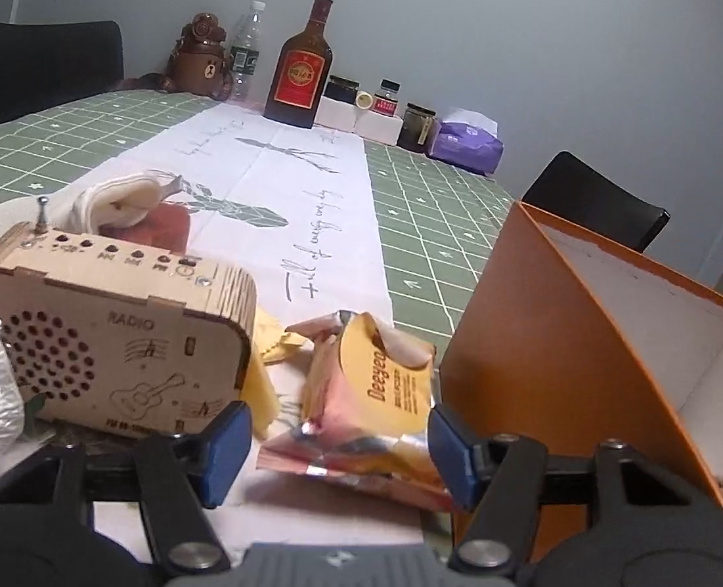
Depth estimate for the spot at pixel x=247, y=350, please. That's 16.5 centimeters.
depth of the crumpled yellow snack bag The crumpled yellow snack bag sits about 20.6 centimeters away.
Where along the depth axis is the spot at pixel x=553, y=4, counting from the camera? Looks like 93.2 centimeters.
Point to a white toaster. I'd need a view that shows the white toaster, and this one doesn't.
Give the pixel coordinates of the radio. x=118, y=340
